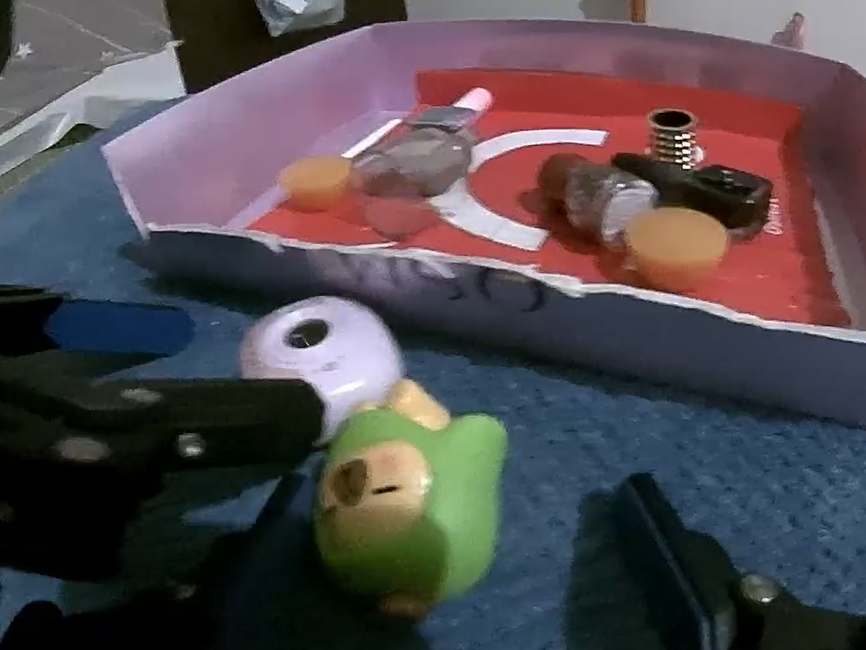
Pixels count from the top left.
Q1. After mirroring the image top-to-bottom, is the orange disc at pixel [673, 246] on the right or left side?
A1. right

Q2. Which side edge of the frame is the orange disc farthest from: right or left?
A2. left

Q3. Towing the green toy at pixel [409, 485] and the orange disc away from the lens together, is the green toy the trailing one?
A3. yes

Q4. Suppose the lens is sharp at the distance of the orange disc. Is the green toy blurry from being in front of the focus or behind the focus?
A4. in front of the focus

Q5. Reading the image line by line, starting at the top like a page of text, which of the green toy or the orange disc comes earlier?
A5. the orange disc

